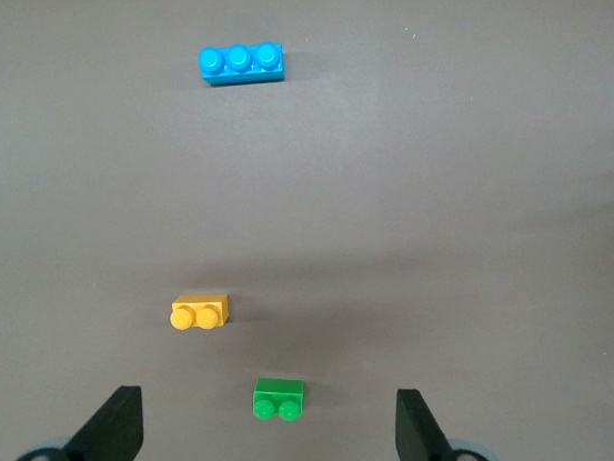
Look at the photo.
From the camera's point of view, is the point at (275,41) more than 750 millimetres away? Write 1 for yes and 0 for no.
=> 0
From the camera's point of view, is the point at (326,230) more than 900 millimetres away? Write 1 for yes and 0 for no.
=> 0
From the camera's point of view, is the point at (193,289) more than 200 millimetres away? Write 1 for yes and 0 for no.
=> 1
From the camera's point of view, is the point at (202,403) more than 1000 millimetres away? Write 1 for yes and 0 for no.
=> 0
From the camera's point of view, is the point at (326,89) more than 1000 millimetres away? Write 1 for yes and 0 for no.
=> 0
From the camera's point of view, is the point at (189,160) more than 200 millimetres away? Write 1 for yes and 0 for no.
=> 1
